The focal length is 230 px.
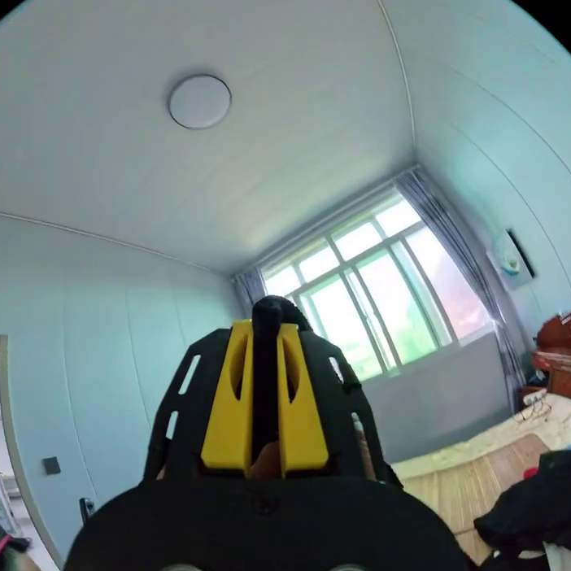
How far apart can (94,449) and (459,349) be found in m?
3.632

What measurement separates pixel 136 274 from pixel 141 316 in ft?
1.839

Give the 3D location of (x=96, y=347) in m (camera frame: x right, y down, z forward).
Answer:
(-1.701, 0.473, 1.571)

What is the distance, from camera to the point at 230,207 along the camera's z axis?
2.612 m

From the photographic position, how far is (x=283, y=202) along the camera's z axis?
2778mm

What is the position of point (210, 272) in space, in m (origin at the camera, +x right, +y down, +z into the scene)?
(-1.185, -0.240, 3.541)

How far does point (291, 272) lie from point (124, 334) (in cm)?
245.2

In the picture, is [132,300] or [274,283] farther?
[274,283]

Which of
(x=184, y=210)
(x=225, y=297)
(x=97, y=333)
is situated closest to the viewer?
(x=97, y=333)

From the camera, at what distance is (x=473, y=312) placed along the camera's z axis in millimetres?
2127

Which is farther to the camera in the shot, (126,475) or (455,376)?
(455,376)

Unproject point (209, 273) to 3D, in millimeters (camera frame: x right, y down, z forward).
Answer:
(-1188, -213, 3507)

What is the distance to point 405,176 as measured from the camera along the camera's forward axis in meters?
2.689

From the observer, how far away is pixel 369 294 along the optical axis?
9.299ft

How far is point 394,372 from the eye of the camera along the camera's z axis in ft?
7.930

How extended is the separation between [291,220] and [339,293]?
1.173 m

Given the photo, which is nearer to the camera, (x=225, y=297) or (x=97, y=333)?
(x=97, y=333)

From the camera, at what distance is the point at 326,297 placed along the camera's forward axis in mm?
3166

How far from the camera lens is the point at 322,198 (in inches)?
113.69

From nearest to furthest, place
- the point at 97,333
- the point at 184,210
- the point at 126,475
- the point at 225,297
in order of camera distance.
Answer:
the point at 126,475, the point at 97,333, the point at 184,210, the point at 225,297

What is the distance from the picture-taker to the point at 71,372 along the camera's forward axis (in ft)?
4.186

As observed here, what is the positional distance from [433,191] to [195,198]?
111.03 inches

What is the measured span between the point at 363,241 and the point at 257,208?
1433 millimetres
